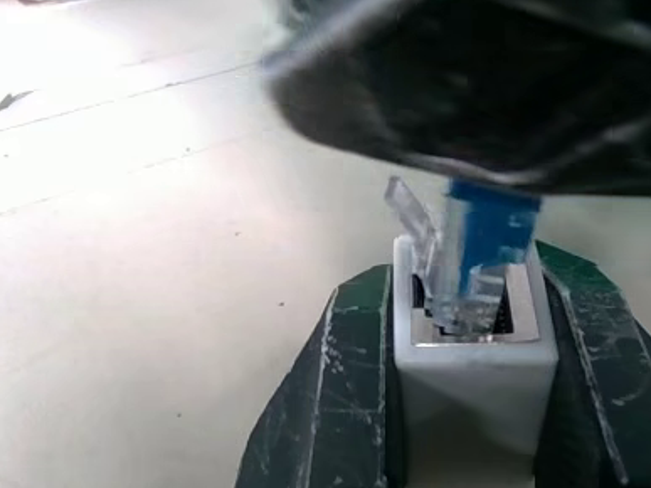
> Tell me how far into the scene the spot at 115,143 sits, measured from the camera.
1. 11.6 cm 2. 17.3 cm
2
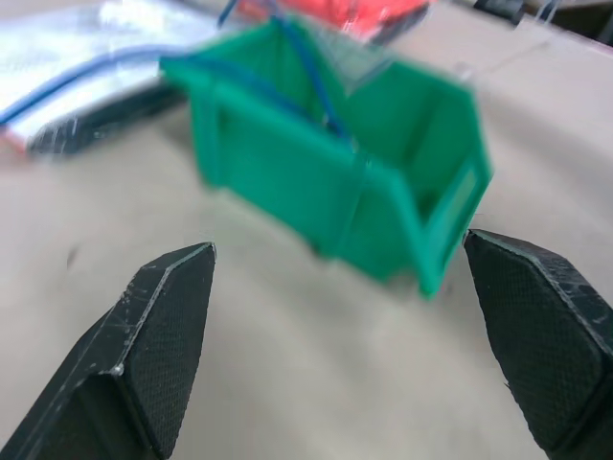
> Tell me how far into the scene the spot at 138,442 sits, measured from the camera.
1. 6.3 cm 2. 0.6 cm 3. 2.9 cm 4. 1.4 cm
1
